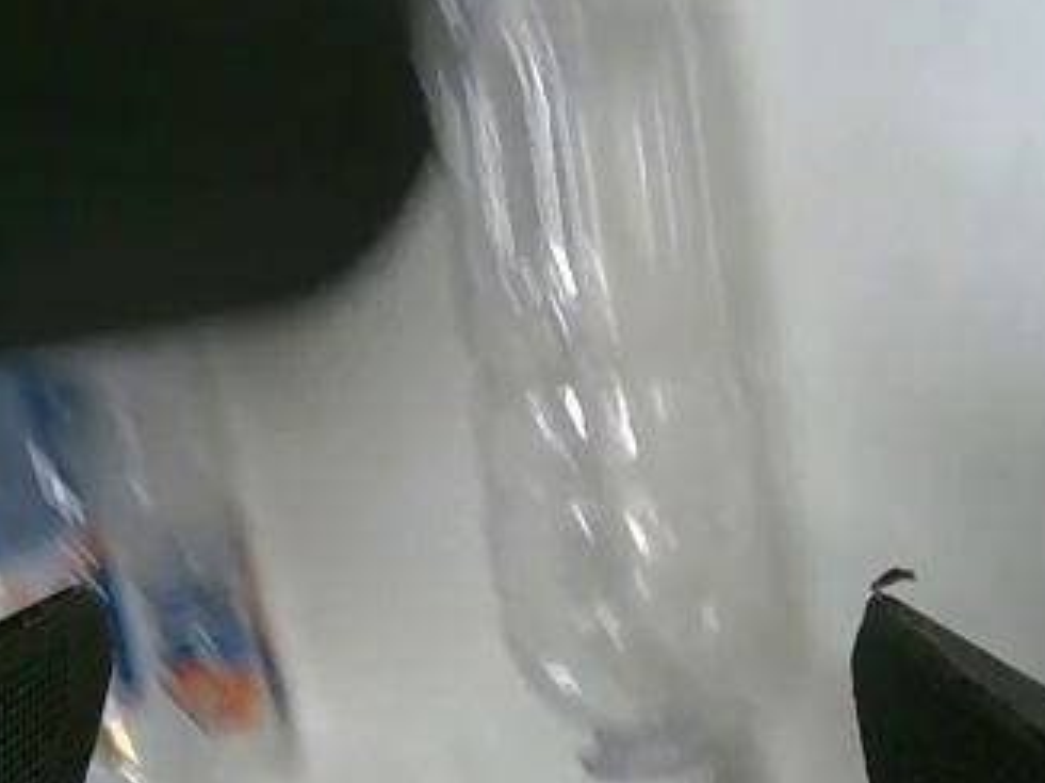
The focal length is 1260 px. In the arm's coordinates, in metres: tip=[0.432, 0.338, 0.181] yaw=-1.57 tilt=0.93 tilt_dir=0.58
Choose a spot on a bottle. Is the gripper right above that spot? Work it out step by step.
Bottle: at (570, 84)
Going straight down, the gripper lands at: (940, 463)
Gap right in the image ≈ -0.099 m
Gap up in the image ≈ 0.089 m
Image right, in the arm's axes = (cos(yaw), sin(yaw)) = (cos(-1.57), sin(-1.57)) = (0.001, -1.000)
Image up, in the arm's axes = (-sin(yaw), cos(yaw)) = (1.000, 0.001)
Move = gap right * image right + gap up * image up = -0.099 * (0.001, -1.000) + 0.089 * (1.000, 0.001) = (0.089, 0.099) m
New position = tip + move = (0.432, 0.338) + (0.089, 0.099) = (0.521, 0.437) m
Length of the move = sqrt(0.089^2 + 0.099^2) = 0.133 m
Lined up (within 0.02 m)? 0.133 >= 0.02, so no
